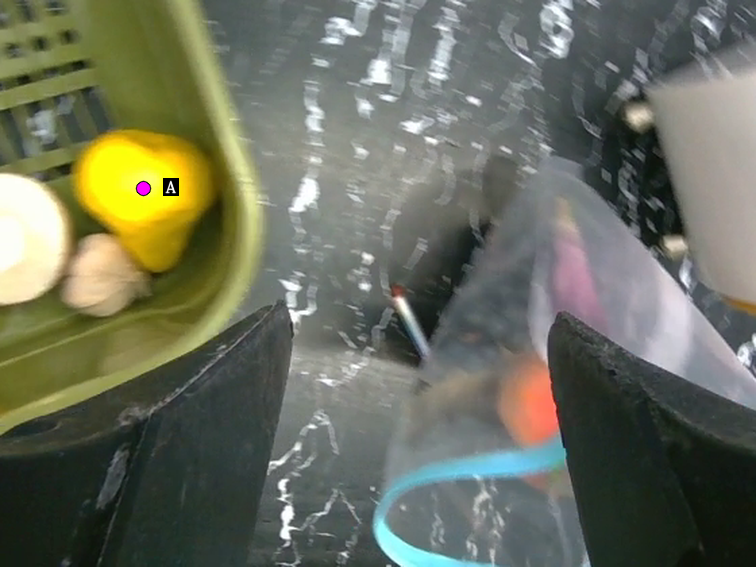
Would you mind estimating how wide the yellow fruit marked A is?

2.9 inches

